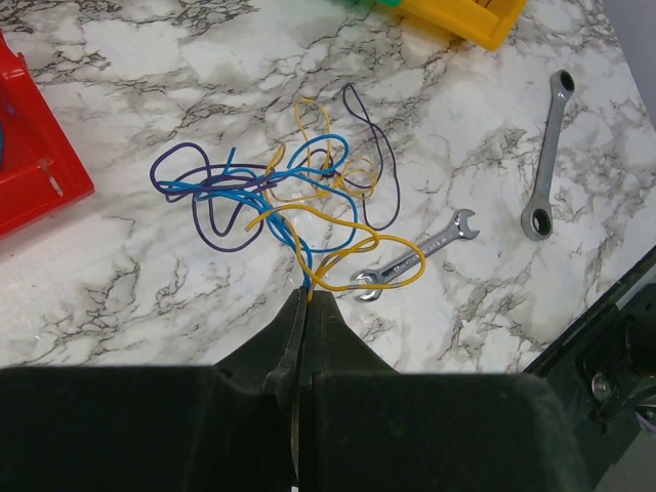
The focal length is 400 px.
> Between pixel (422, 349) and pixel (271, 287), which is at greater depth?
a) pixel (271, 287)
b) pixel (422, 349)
b
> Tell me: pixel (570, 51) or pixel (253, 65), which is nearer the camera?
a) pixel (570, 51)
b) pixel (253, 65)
b
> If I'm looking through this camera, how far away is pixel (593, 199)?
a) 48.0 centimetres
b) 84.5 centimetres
a
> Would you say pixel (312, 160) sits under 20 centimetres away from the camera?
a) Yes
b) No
b
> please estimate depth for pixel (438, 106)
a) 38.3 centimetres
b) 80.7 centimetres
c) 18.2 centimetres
a
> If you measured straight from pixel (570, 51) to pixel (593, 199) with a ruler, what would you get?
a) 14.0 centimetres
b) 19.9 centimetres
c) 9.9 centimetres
b
